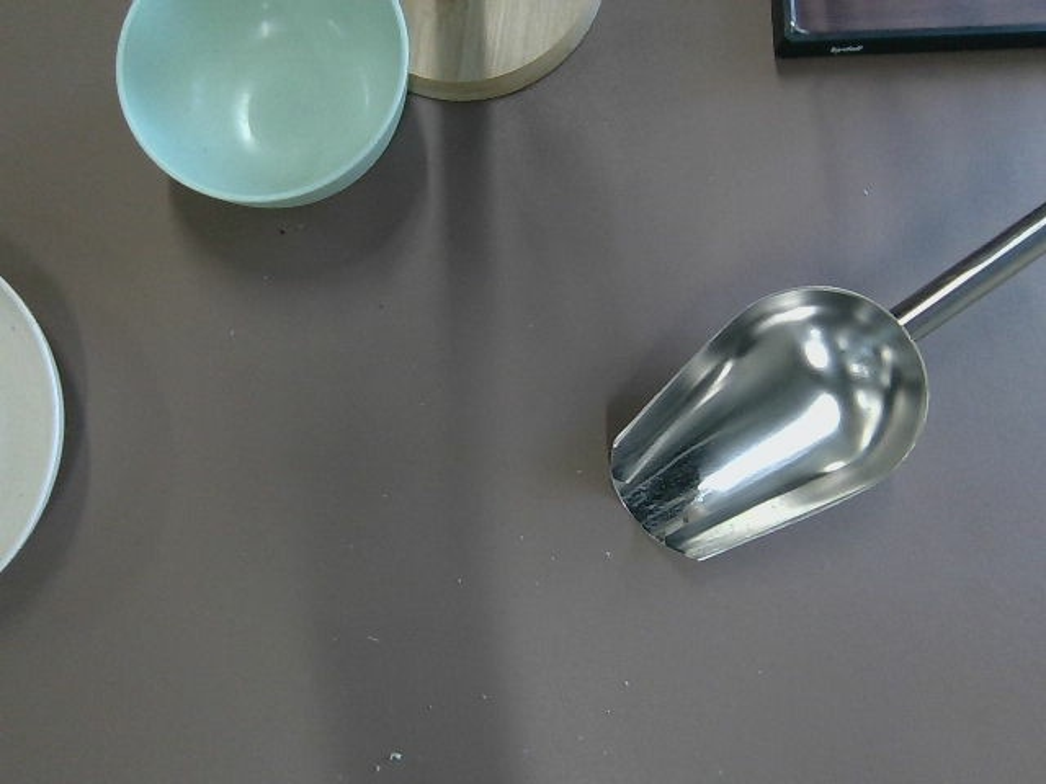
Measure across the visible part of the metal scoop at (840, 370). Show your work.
Actual span: about 9.2 cm
Edges: (802, 288), (889, 472)
Span in the image = sqrt((889 - 802)^2 + (472 - 288)^2) = 204 px
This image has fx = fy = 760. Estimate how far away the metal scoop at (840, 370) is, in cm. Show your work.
Distance = focal length * actual span / span in the image = 760 * 9.2 / 204 = 34.3 cm
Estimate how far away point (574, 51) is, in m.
0.392
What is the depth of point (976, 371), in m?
0.374
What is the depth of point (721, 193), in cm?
38.5
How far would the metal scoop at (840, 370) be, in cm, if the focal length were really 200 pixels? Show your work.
Distance = focal length * actual span / span in the image = 200 * 9.2 / 204 = 9.0 cm
